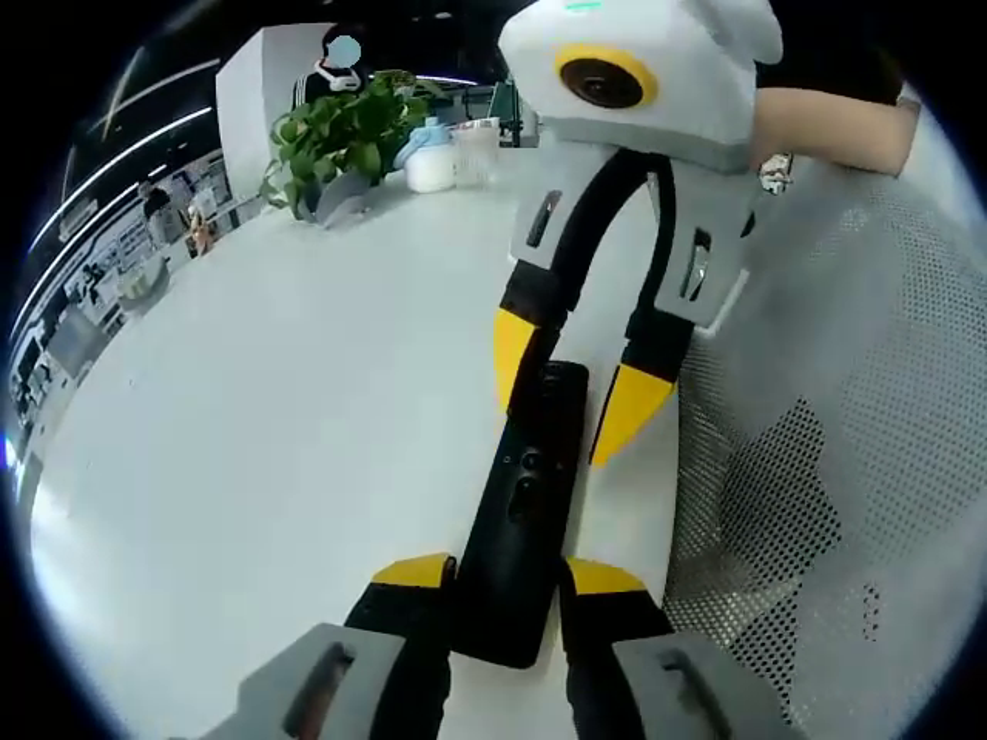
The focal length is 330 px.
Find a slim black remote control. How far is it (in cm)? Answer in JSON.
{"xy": [509, 566], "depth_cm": 10.4}
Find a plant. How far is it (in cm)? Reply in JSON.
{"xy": [306, 158], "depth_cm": 36.1}
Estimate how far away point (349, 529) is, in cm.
13.0
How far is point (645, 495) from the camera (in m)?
0.142
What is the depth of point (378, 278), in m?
0.280
